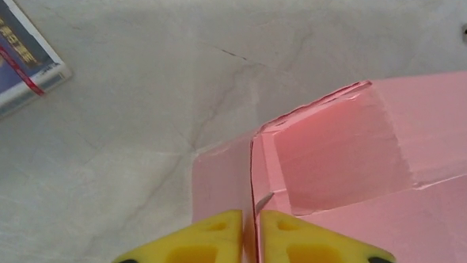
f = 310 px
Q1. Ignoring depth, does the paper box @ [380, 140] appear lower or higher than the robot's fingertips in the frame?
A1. higher

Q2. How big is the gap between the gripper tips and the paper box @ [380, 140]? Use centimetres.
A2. 5.1

